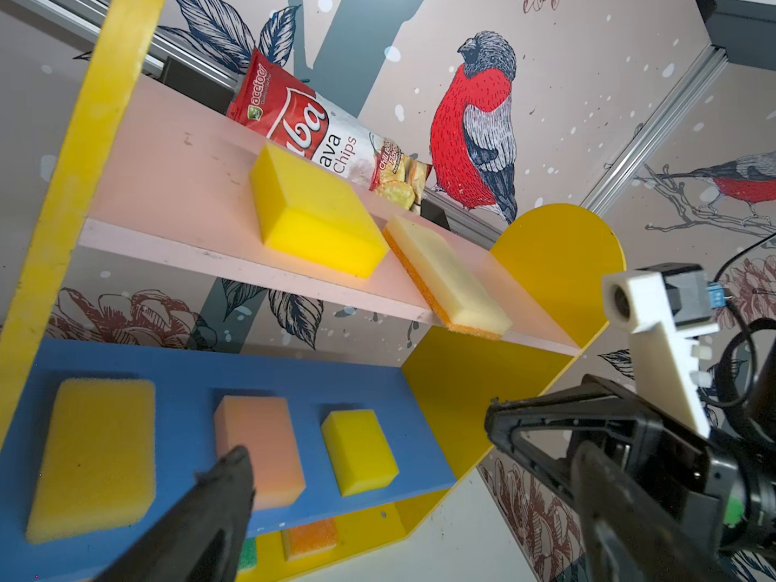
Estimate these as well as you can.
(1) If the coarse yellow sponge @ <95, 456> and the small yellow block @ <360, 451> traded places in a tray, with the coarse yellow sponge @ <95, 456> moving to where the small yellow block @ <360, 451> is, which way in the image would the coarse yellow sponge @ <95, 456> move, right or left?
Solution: right
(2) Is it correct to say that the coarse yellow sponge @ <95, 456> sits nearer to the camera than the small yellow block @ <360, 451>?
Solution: yes
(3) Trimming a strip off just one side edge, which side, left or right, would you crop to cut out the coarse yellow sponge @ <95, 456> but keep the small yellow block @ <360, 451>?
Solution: left
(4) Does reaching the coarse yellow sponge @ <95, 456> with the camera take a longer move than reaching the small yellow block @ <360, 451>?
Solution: no
